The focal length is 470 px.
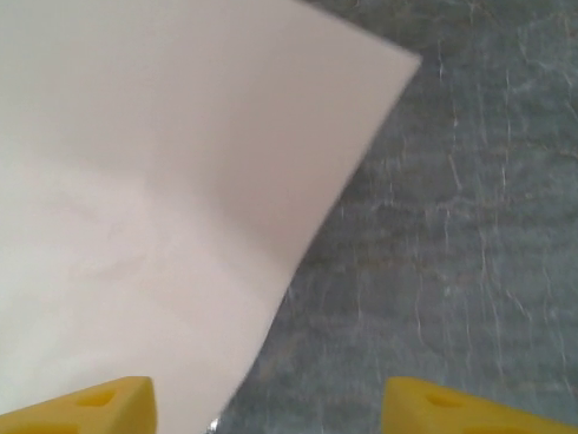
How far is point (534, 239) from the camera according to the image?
0.174m

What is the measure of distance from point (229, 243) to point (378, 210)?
0.067m

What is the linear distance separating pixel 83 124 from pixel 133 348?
73 mm

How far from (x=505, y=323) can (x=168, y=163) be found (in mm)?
137

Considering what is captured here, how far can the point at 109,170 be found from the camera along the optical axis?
14.3cm

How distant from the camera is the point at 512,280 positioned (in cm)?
17.7

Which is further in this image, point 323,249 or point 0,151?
point 323,249

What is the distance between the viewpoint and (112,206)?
0.471 ft

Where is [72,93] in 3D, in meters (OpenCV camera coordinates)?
(-0.068, -0.039, 0.143)

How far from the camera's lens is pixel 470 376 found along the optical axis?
0.181 meters

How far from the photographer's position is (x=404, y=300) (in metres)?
0.181

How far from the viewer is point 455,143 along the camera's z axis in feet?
0.572

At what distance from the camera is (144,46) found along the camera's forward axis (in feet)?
0.444

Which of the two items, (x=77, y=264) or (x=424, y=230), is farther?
(x=424, y=230)

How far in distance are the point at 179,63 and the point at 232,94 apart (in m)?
0.019

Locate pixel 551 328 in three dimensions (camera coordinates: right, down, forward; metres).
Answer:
(0.098, 0.042, 0.177)

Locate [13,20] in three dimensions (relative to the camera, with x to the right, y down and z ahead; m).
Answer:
(-0.088, -0.063, 0.143)

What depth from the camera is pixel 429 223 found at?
17.8 cm

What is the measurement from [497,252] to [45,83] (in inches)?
6.61

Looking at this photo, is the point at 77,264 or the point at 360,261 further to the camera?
the point at 360,261

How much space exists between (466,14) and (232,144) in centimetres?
10.3
